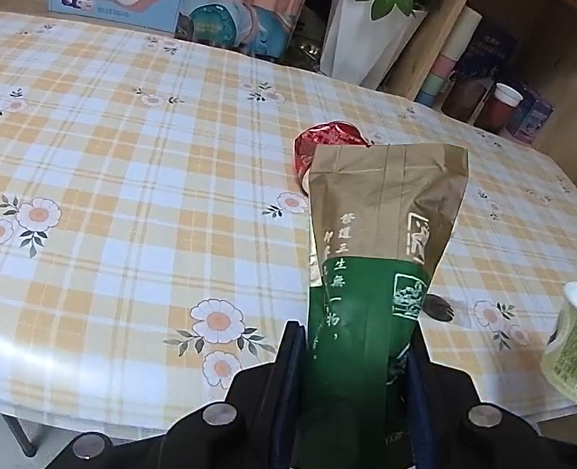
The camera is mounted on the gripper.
[INFO] 3D dist the surface at (x=237, y=337) to the surface at (x=343, y=447): 21.4 cm.
[INFO] 3D dist the surface at (x=251, y=46) to the surface at (x=52, y=364): 60.8 cm.
[INFO] 3D dist the surface at (x=528, y=289) to the surface at (x=446, y=260): 12.1 cm.
[INFO] the surface at (x=528, y=289) distance to camera: 46.2 cm.
[INFO] the surface at (x=237, y=337) depth: 30.6 cm.
